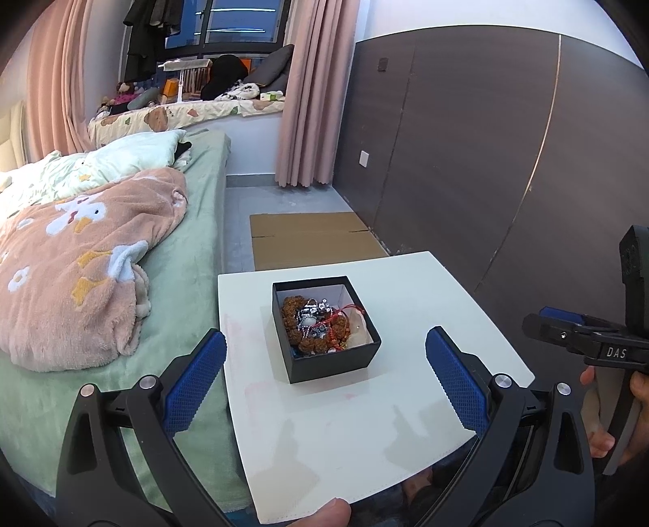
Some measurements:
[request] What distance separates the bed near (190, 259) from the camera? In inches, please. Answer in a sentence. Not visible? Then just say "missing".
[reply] The scene depth at the bed near (190, 259) is 16.4 inches.
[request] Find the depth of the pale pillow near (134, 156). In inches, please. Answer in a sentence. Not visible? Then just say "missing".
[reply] The distance between the lens and the pale pillow near (134, 156) is 23.8 inches.
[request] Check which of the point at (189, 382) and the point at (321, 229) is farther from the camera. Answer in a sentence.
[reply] In this photo, of the point at (189, 382) and the point at (321, 229), the more distant one is the point at (321, 229).
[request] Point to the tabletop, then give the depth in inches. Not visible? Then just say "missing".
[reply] (405, 425), 9.3 inches
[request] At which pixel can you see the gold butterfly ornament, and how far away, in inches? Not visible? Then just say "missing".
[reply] missing
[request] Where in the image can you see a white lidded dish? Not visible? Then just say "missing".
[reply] missing
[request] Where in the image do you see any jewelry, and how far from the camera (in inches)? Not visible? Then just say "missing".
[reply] (314, 320), 12.8 inches
